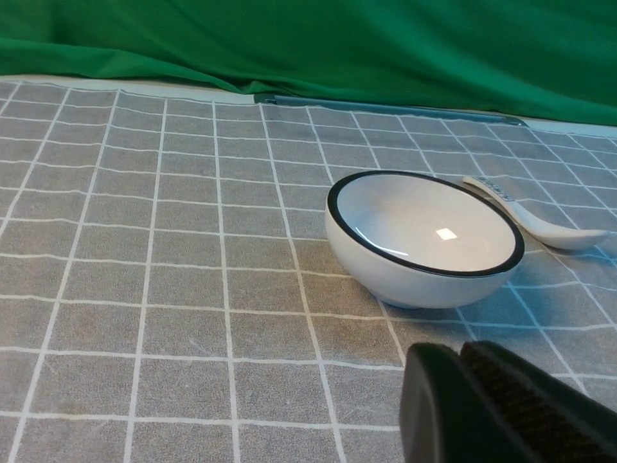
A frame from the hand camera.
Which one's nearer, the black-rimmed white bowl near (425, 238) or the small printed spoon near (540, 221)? The black-rimmed white bowl is the nearer one.
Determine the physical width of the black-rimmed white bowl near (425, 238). About 110 mm, judging by the image.
